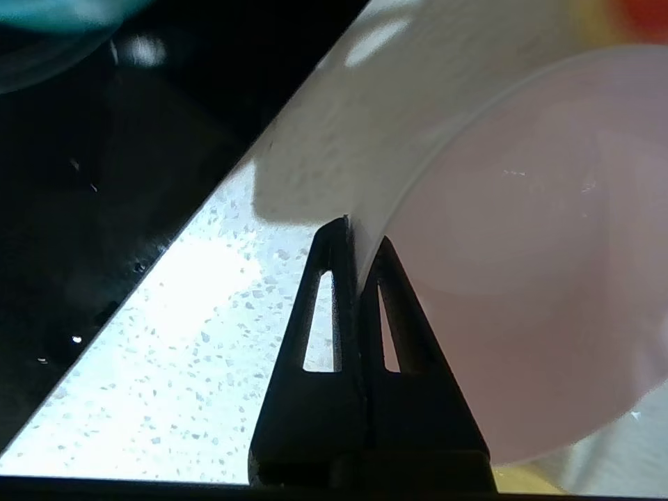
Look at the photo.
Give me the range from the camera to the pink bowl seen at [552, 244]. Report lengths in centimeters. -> Around 18.4 centimeters.
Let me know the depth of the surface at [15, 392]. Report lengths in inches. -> 7.5 inches or so.
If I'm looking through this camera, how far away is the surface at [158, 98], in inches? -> 6.4 inches or so.
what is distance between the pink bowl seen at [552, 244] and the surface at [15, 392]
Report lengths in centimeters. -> Around 23.6 centimeters.
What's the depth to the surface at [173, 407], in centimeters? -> Maybe 20.3 centimeters.
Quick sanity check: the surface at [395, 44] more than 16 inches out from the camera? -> No.
